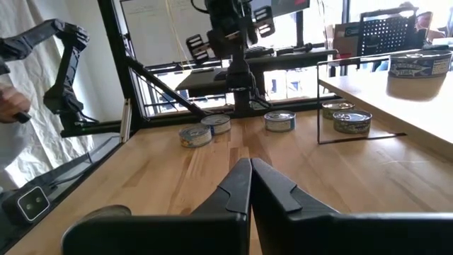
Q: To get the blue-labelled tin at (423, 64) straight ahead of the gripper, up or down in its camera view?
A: up
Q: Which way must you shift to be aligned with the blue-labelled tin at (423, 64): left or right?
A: right
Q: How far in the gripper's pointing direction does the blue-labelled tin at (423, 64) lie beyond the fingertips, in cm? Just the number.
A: 28.3
